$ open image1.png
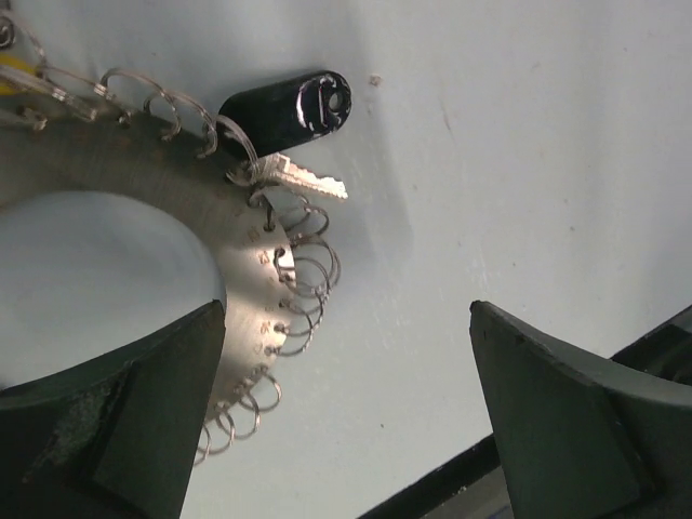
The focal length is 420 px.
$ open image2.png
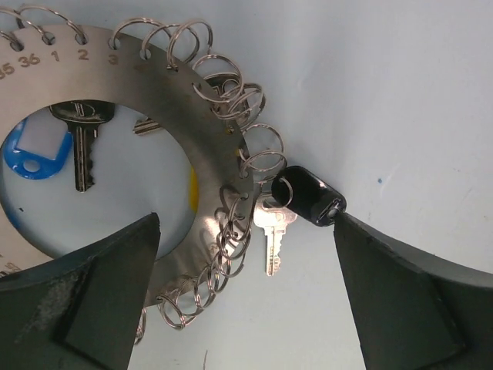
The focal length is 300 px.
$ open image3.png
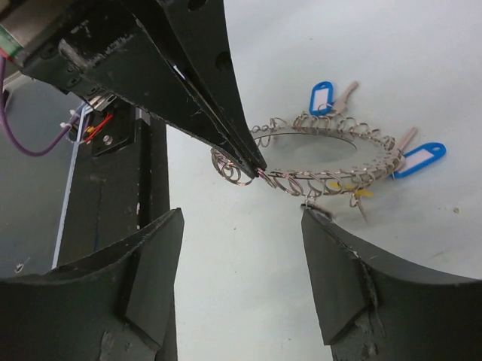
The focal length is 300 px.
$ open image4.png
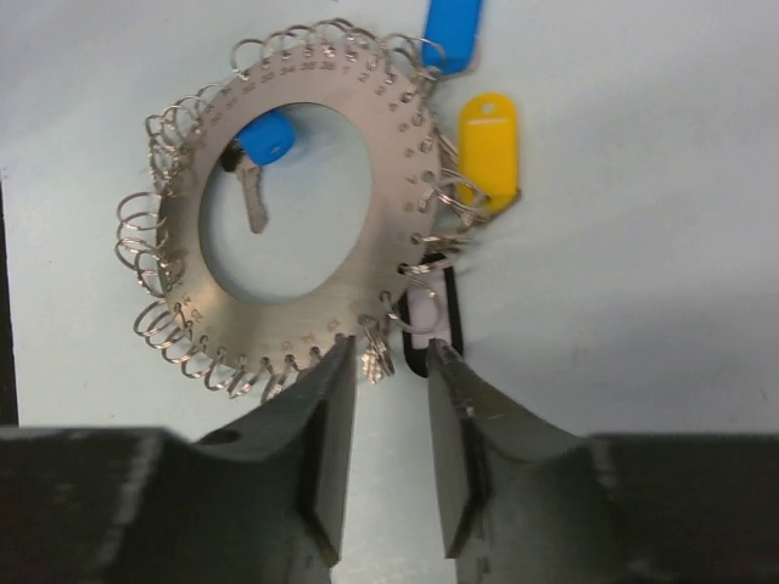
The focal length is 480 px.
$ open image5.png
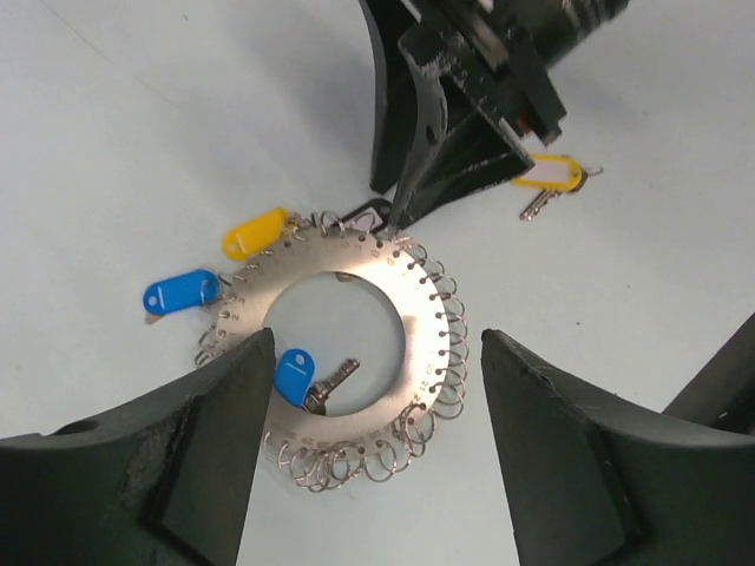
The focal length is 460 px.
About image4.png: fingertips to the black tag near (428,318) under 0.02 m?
No.
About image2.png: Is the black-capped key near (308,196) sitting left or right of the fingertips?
I'm going with right.
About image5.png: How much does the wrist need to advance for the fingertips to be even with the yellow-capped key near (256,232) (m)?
Around 0.129 m forward.
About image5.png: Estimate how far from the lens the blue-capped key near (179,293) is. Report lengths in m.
Maybe 0.282 m.
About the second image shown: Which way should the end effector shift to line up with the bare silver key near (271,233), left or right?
It's right for the bare silver key near (271,233).
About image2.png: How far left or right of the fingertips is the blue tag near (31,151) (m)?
Roughly 0.094 m to the left for the blue tag near (31,151).
